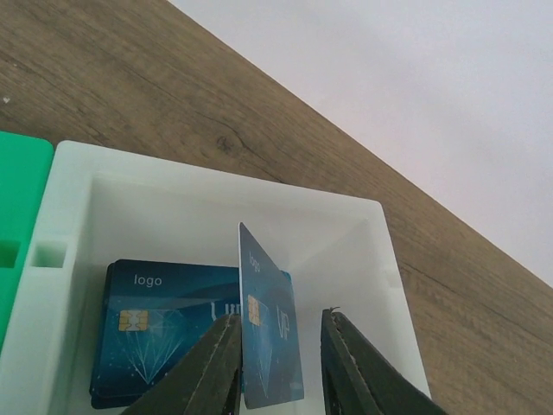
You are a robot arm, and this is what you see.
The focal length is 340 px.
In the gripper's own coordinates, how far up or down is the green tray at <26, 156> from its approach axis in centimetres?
4.6 up
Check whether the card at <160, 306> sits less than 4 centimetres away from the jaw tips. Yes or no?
no
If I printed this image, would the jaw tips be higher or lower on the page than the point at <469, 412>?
higher
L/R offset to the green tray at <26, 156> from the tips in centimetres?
7.0 to the left
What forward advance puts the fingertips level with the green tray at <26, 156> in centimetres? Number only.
1.8
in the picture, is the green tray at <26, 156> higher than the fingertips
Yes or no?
yes
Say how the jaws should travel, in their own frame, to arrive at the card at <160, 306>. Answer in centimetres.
5.2 to the left, 2.8 down, 4.3 forward
